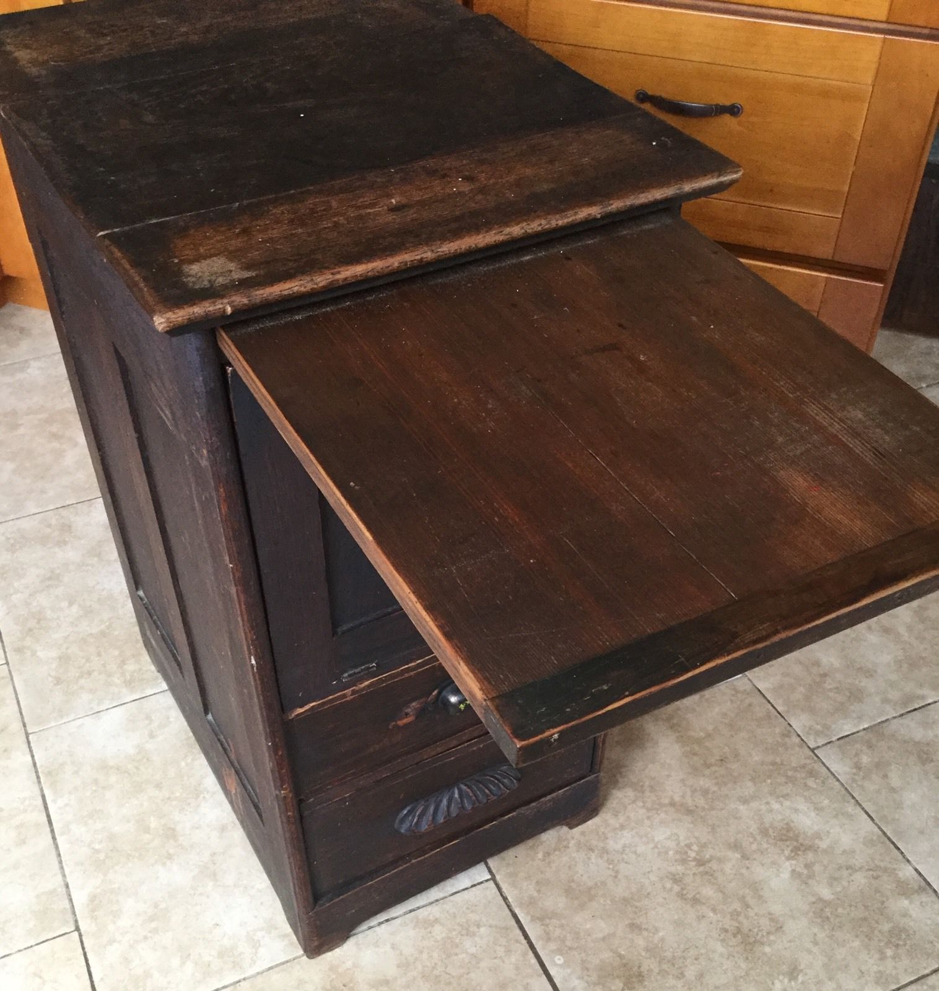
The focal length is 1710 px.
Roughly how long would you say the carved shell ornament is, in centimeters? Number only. 14
